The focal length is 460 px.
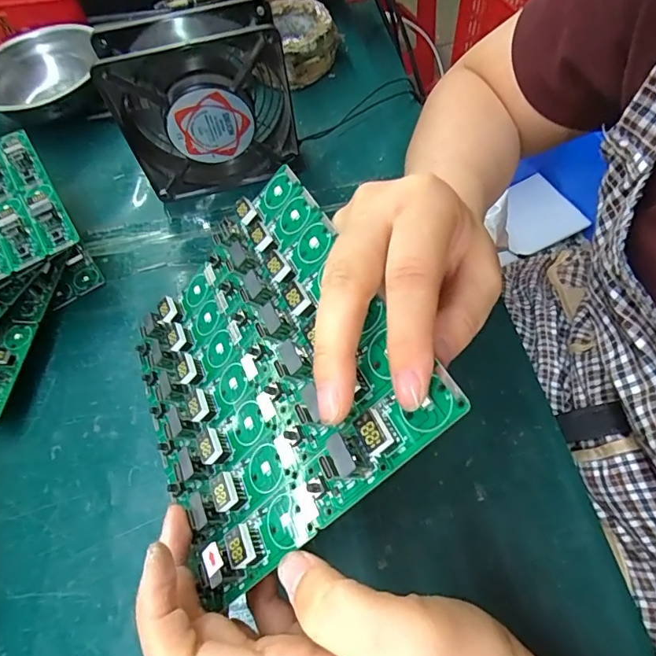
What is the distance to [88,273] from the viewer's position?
0.341 metres

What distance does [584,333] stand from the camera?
38.9cm

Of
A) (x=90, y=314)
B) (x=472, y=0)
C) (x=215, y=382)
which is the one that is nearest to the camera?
(x=215, y=382)

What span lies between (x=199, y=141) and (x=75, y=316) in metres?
0.155

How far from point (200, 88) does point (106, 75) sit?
0.184ft

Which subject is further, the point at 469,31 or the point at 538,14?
the point at 469,31

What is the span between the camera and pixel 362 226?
0.171m

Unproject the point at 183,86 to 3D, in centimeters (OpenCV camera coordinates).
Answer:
(-9.6, -16.0, 29.9)

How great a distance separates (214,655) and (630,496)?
0.302 metres

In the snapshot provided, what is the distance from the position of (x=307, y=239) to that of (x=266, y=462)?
3.74 inches

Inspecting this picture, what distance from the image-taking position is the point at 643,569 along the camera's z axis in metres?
0.335

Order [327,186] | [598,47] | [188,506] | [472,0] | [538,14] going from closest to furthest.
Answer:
[188,506], [598,47], [538,14], [327,186], [472,0]

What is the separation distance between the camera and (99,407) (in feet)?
0.978

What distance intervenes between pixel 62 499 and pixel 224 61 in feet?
1.003

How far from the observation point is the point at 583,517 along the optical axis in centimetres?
25.3

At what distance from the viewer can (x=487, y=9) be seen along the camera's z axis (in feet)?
4.254

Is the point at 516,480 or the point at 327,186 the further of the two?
the point at 327,186

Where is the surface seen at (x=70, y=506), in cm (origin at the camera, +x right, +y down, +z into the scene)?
(-15.1, 10.4, 27.2)

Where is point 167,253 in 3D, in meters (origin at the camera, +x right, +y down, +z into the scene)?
(-0.123, -0.057, 0.350)

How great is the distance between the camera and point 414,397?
14.4 centimetres

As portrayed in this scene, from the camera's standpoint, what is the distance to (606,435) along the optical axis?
33.6cm

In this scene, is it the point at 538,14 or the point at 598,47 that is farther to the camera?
the point at 538,14
